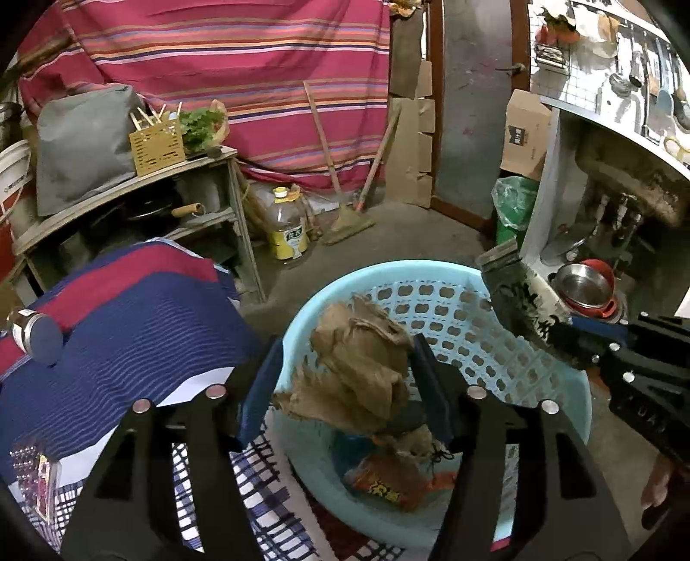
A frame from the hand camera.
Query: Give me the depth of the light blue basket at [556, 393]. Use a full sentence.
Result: Looking through the camera, the light blue basket at [556, 393] is about 16.0 cm away.
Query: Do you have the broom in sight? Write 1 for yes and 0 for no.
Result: 1
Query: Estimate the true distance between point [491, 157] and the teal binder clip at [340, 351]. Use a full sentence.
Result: I can't find the teal binder clip in this picture.
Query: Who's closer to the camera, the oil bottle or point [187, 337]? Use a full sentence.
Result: Comparing the oil bottle and point [187, 337], the smaller distance from the camera belongs to point [187, 337].
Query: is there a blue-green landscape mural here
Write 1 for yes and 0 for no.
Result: 0
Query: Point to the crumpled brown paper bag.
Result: [362, 370]
